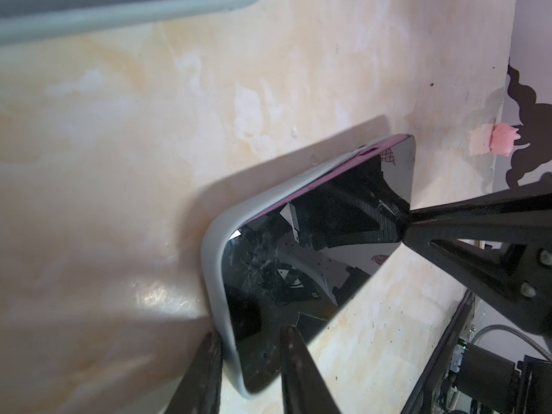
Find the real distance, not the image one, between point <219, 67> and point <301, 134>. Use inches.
1.8 inches.
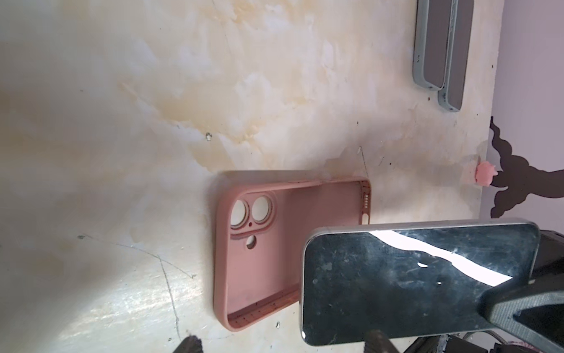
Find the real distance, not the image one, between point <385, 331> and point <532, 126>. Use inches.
26.7 inches.
